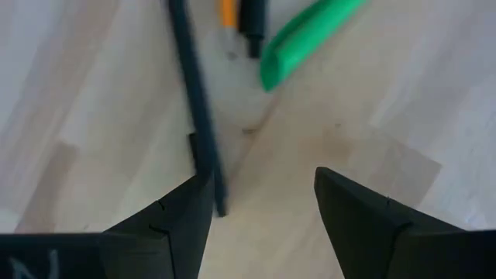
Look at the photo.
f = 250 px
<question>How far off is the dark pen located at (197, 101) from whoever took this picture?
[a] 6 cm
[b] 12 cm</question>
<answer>b</answer>
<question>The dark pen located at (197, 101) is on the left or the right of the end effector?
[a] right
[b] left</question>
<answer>b</answer>
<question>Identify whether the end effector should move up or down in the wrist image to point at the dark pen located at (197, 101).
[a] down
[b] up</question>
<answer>b</answer>
